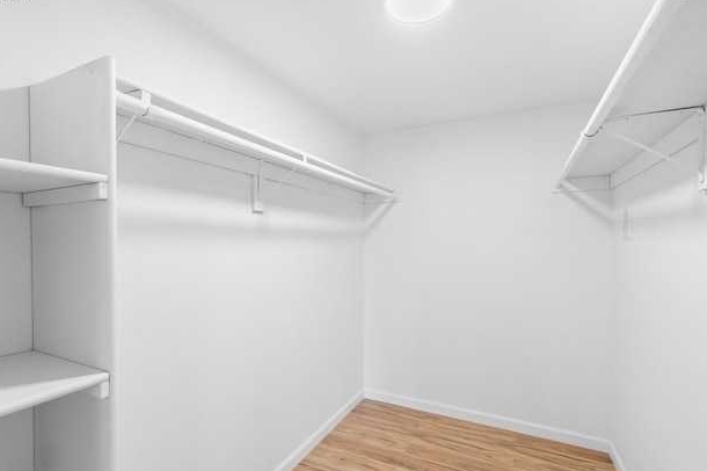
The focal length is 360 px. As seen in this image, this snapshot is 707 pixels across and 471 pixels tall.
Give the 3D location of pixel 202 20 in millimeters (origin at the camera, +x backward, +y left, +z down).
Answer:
(-1572, 664, -943)

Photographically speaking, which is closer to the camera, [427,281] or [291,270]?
[291,270]

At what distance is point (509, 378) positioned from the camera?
8.93 feet

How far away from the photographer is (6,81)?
100 centimetres

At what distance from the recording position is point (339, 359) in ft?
9.21

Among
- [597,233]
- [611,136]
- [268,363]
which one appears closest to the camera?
[611,136]

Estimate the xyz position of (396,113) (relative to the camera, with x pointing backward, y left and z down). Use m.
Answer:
(-2.71, -0.32, -0.91)

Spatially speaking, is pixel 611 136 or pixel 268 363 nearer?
pixel 611 136

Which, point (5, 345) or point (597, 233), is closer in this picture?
point (5, 345)

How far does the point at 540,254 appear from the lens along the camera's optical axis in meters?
2.65

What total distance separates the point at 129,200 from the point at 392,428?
2.34 metres

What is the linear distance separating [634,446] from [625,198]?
1359mm

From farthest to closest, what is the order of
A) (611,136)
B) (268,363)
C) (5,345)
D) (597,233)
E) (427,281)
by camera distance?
(427,281) > (597,233) > (268,363) > (611,136) > (5,345)

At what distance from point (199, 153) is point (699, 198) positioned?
1.98m

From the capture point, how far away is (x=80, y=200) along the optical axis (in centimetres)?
91

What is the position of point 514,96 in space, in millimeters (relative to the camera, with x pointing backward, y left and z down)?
(-2417, -1060, -916)

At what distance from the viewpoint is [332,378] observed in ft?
8.89

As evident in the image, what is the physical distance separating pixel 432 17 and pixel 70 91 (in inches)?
52.3

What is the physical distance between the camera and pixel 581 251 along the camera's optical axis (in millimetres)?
2536

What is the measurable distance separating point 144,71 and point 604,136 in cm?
190

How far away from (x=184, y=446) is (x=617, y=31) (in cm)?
265

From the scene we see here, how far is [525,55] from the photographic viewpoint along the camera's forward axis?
6.18 feet

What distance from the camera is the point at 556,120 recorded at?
102 inches
